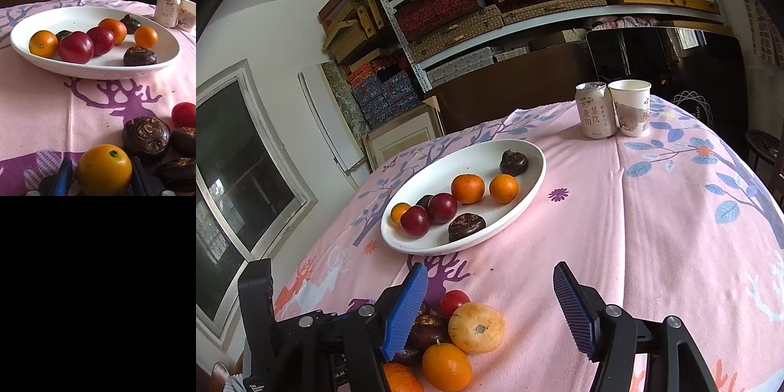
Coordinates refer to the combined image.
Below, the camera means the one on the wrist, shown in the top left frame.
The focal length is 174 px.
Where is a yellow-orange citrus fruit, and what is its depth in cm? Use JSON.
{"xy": [103, 174], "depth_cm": 9.9}
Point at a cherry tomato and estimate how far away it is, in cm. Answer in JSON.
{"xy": [186, 114], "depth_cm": 15.1}
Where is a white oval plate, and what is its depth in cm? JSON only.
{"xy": [102, 72], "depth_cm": 15.9}
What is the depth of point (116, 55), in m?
0.23
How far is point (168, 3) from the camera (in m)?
0.33
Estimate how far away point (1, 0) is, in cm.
75.8
